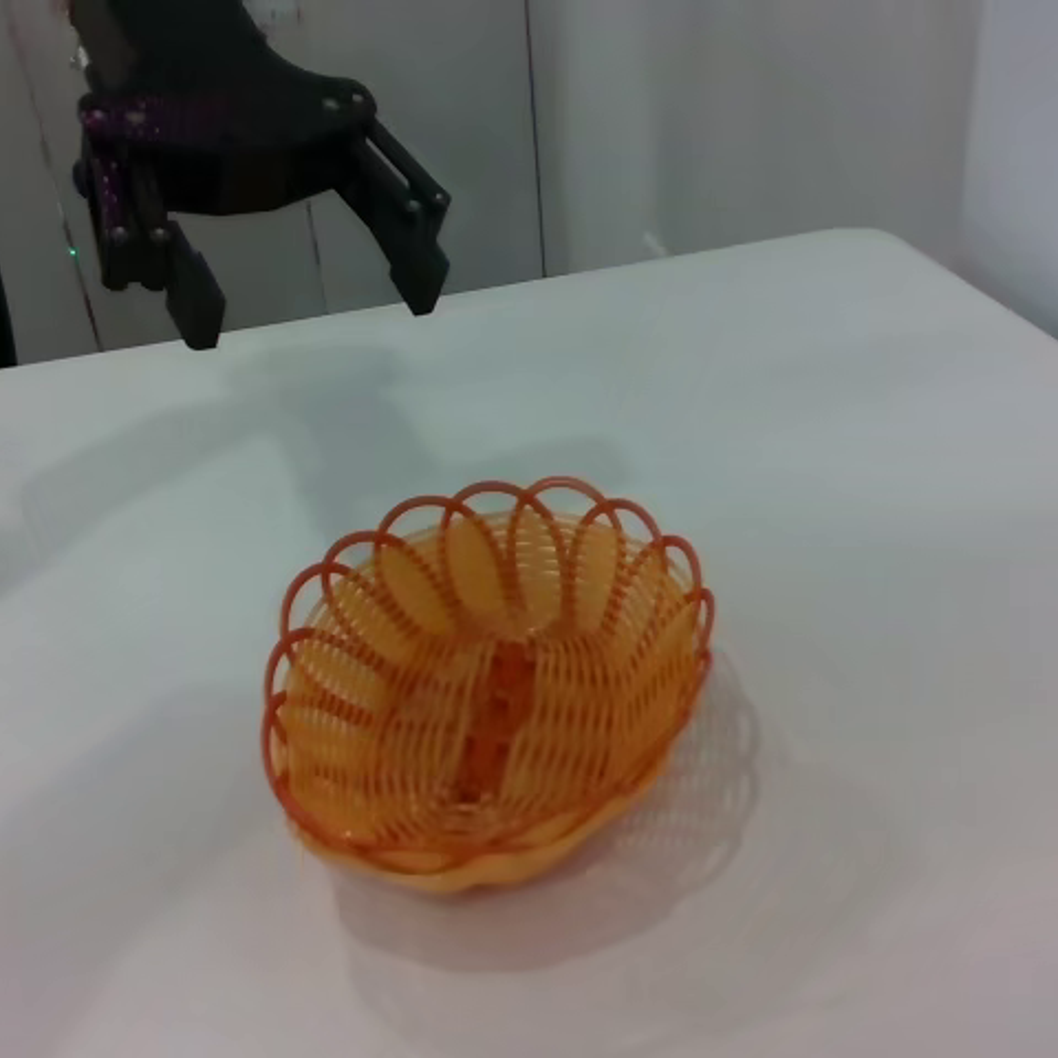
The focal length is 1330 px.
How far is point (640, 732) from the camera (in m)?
0.450
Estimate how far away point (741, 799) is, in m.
0.440
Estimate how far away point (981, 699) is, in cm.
47.5
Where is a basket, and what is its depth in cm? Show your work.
Pixel: (481, 693)
Endpoints: (265, 685), (702, 685)
Size in pixels = 702 - 265 = 437 px
Actual size ~ 16.1 cm
Distance = focal length * actual size / size in pixels = 1330 * 16.1 / 437 = 49.0 cm
